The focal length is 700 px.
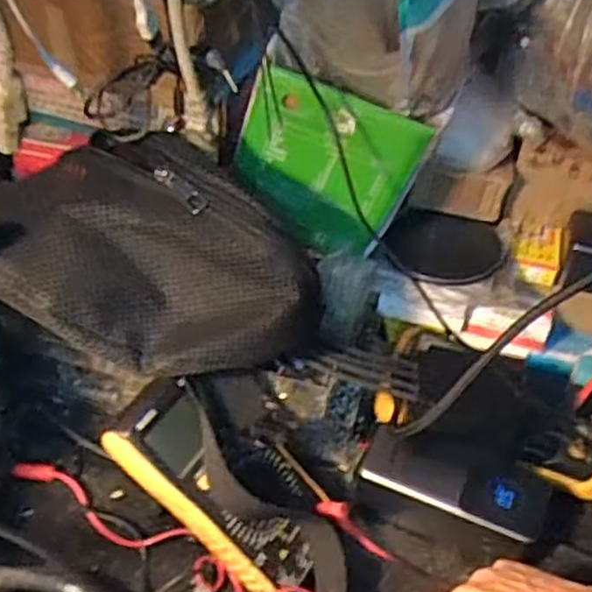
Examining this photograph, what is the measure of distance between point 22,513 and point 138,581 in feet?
0.341

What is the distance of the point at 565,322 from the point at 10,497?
48.5 cm

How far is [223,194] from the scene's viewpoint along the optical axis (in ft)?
1.414

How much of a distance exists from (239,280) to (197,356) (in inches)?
2.08

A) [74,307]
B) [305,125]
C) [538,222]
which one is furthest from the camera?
[538,222]

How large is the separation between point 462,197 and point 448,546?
283 millimetres

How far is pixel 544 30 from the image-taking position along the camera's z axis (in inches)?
19.47

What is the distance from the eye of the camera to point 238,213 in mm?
427

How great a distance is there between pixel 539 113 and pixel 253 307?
27.5 cm

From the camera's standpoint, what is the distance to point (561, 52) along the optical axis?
48.4 centimetres

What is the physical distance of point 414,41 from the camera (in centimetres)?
41.7

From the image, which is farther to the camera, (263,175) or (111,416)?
(111,416)

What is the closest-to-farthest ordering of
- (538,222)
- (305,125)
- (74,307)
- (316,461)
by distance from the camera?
(74,307) < (305,125) < (316,461) < (538,222)

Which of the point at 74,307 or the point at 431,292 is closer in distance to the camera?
the point at 74,307

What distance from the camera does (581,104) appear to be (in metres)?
0.467

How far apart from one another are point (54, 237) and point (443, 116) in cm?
26.8

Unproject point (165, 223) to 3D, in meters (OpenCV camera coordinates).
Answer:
(-0.079, -0.044, 0.427)

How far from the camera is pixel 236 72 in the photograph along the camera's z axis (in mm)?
664

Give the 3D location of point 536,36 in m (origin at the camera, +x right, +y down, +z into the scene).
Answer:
(0.172, -0.186, 0.504)

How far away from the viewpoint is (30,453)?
55.5 centimetres

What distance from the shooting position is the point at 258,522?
0.462 meters

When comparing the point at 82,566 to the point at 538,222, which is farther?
the point at 538,222

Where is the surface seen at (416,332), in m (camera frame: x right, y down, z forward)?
(0.104, 0.031, 0.606)
